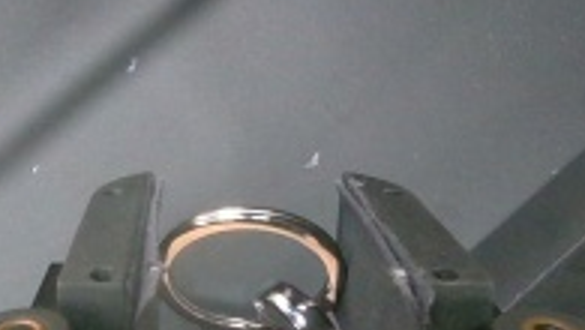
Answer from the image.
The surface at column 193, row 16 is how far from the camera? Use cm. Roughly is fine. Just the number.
16
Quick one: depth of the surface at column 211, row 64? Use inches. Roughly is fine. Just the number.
6
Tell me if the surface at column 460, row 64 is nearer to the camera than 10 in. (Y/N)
Y
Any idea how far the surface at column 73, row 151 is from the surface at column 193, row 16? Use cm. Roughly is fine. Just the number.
4
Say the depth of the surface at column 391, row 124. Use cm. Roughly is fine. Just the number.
16
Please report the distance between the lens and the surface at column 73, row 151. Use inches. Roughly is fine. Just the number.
6
